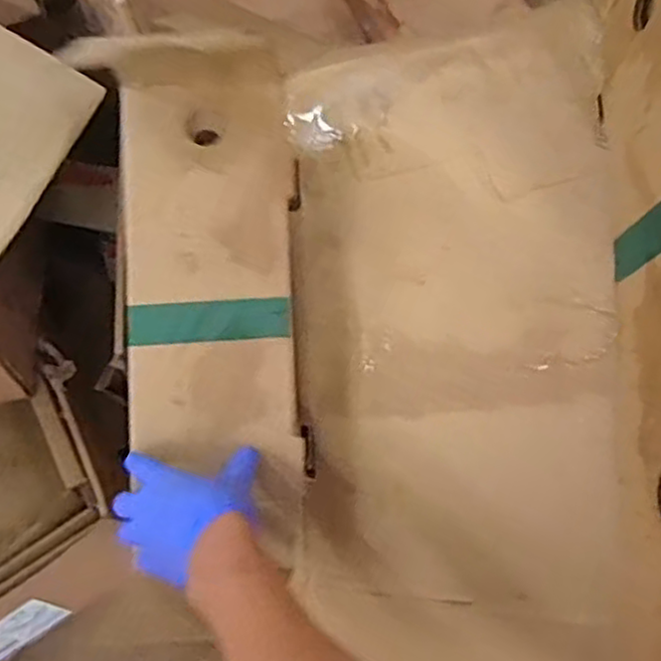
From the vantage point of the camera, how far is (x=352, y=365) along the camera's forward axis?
2.366 feet

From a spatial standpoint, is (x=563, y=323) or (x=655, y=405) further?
(x=563, y=323)

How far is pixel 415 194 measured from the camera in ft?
2.253

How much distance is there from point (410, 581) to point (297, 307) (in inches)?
11.96

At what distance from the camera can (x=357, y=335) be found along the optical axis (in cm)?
72.2

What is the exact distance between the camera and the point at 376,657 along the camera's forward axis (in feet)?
2.156

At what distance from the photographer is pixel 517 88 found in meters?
0.649

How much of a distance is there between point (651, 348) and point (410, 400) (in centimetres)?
25.3

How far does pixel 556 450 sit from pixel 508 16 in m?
0.580

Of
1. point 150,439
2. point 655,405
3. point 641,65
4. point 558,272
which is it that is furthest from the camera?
point 150,439

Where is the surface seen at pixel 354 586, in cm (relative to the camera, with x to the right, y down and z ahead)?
(2.7, 24.8, 69.3)

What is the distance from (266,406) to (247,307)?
0.320 ft

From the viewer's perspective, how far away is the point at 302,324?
76.8cm

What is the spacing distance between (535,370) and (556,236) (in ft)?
0.400

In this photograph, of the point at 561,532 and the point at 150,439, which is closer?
the point at 561,532

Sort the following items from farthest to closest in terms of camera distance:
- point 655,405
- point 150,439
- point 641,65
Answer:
point 150,439
point 641,65
point 655,405

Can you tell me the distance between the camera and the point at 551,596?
55.4 cm

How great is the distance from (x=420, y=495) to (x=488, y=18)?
24.32 inches

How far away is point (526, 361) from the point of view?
0.608m

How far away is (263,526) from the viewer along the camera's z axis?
26.39 inches

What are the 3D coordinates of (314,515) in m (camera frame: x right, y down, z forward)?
(-0.012, 0.188, 0.732)

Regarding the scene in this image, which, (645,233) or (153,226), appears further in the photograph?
(153,226)

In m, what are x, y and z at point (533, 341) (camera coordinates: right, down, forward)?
(0.183, 0.009, 0.606)
